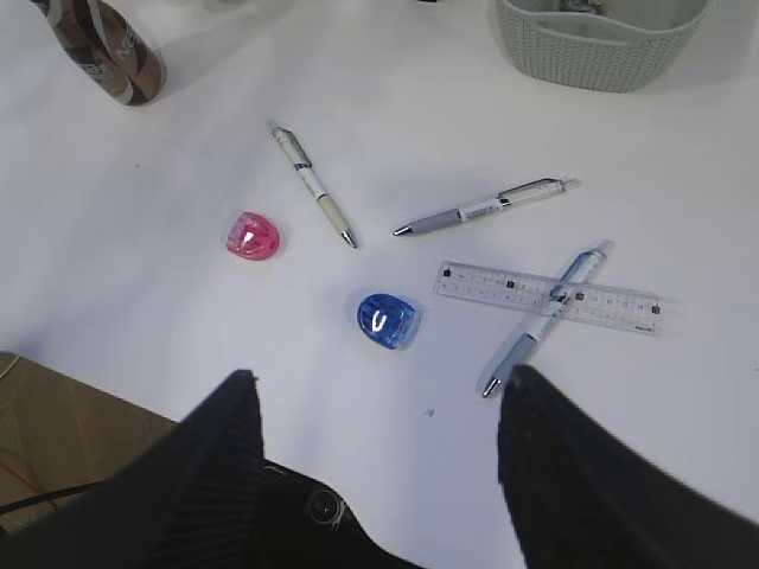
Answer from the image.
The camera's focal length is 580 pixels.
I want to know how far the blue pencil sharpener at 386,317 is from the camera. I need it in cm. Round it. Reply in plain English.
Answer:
In camera coordinates, the blue pencil sharpener at 386,317 has a depth of 44 cm.
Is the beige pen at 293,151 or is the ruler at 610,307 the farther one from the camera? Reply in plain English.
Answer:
Ranking the beige pen at 293,151 and the ruler at 610,307 by depth, the farther comes out as the beige pen.
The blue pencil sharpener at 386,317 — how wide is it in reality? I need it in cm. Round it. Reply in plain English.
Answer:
The blue pencil sharpener at 386,317 measures 5 cm across.
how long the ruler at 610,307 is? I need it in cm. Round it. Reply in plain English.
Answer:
Along its longest axis, the ruler at 610,307 measures 16 cm.
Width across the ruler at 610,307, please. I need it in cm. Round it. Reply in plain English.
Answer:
The true width of the ruler at 610,307 is 3 cm.
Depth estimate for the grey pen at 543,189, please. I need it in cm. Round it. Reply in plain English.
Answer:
Along the camera's viewing axis, the grey pen at 543,189 is 46 cm out.
